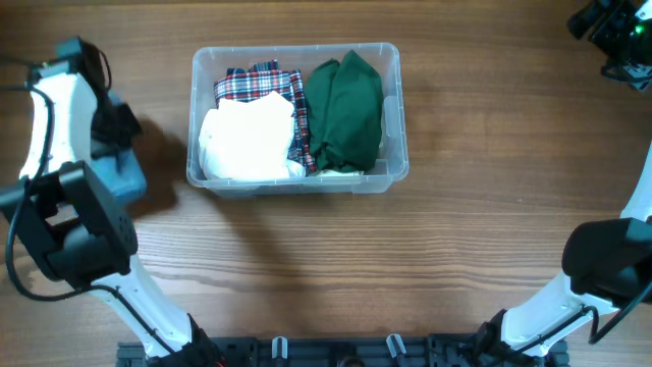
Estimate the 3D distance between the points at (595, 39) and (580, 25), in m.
0.033
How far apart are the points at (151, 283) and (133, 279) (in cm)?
6.8
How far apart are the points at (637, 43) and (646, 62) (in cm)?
3.1
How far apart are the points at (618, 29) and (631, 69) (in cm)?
5.9
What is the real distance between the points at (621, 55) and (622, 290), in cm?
31.7
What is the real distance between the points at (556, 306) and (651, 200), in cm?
18.4
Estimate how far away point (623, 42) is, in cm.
59.9
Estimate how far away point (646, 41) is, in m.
0.558
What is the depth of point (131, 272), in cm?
54.5
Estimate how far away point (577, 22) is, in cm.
63.9
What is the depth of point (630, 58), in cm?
60.0
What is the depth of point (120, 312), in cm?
57.9
